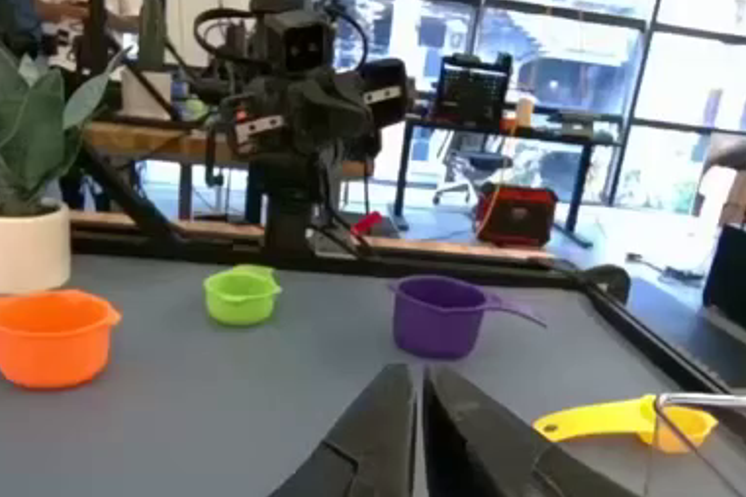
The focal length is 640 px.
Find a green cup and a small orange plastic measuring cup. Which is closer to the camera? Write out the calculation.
Green cup: pixel (241, 290), depth ≈ 60.5 cm
Small orange plastic measuring cup: pixel (32, 341), depth ≈ 41.3 cm
Depths: 41.3 < 60.5
Closer to the camera: small orange plastic measuring cup
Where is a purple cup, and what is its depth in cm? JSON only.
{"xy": [433, 316], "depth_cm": 55.0}
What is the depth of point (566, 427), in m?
0.45
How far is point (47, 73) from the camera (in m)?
0.55
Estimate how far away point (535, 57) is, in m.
4.38
